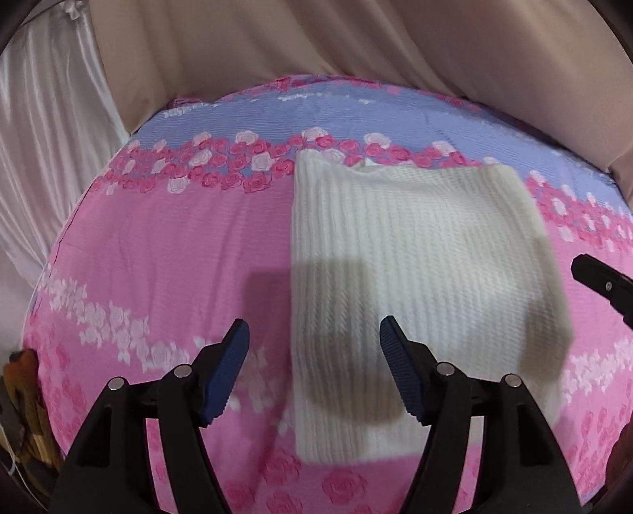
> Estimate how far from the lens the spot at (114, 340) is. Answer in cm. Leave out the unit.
19.6
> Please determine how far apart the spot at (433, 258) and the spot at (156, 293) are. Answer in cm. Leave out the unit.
25.8
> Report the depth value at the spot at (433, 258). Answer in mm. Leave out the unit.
157
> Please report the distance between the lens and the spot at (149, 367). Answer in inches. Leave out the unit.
7.3
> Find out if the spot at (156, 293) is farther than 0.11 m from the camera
Yes.
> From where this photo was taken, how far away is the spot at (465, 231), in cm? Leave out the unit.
16.7
